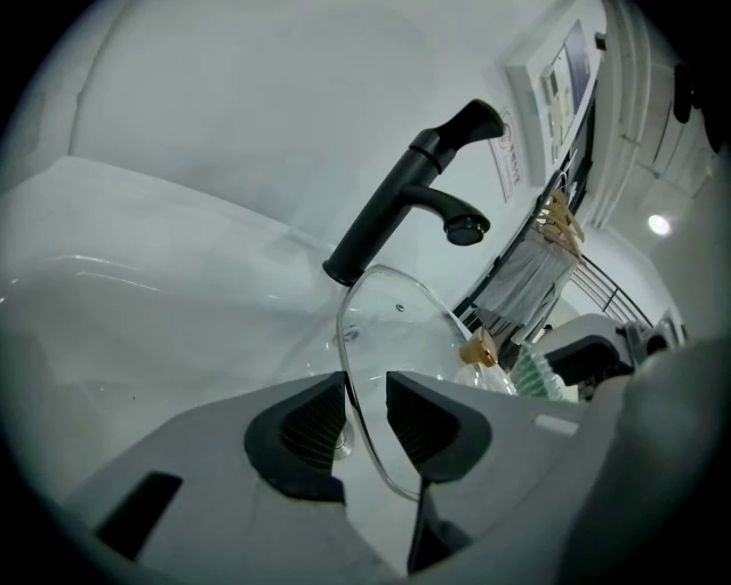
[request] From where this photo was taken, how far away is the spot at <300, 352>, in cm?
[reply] about 11 centimeters
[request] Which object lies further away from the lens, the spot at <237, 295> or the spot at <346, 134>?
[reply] the spot at <346, 134>
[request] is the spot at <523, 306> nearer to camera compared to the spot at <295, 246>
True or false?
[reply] false
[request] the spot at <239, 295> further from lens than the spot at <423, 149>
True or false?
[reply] false
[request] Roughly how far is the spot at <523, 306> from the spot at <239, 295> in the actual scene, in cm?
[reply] about 117 centimeters
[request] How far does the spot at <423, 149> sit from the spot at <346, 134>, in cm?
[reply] about 12 centimeters
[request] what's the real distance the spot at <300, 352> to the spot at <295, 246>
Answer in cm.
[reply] about 12 centimeters
